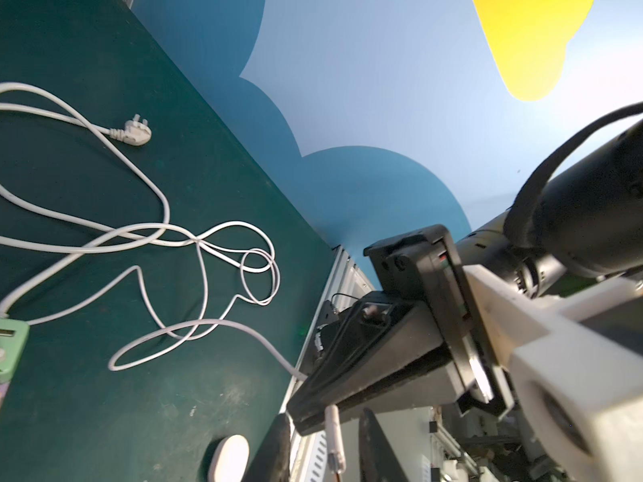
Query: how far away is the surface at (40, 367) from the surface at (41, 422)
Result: 4.8 cm.
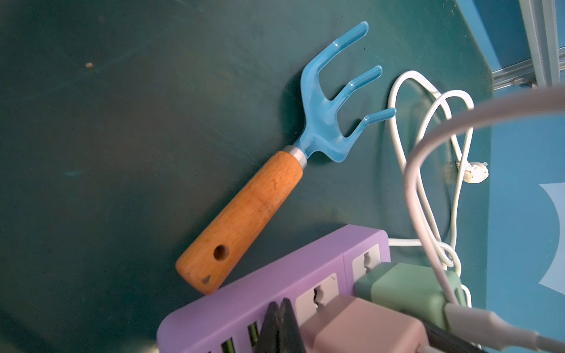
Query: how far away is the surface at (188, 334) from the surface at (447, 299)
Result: 12.8 cm.
